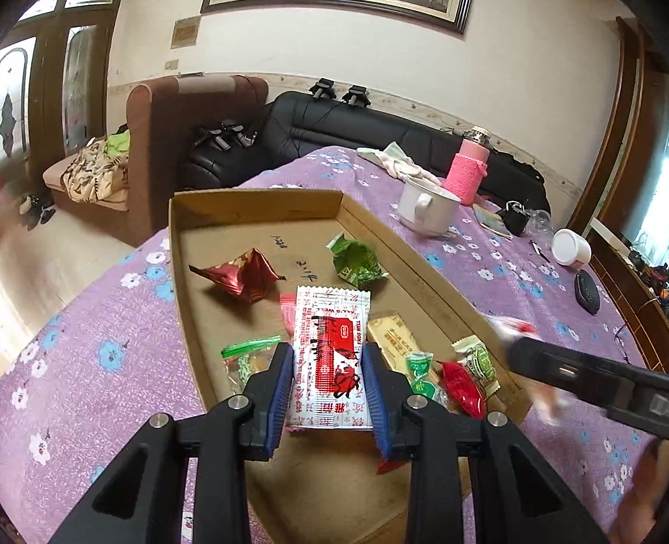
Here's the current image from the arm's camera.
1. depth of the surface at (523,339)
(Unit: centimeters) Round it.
11 centimeters
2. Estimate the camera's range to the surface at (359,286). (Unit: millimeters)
244 millimeters
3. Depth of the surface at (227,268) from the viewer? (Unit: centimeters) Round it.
17 centimeters
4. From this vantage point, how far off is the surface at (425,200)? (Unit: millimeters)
310 millimeters
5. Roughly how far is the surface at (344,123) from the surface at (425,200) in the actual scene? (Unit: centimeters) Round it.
129 centimeters
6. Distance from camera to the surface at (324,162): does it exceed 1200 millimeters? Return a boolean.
false
